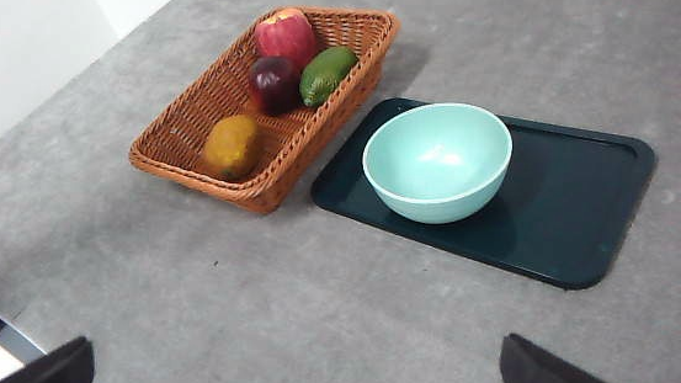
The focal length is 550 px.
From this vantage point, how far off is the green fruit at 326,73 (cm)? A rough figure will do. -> 58
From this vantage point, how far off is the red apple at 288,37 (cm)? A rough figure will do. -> 63
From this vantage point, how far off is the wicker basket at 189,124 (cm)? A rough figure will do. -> 63
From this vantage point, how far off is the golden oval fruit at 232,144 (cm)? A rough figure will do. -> 55
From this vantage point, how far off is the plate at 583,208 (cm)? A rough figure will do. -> 45
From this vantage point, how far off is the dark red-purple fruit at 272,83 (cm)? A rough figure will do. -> 60
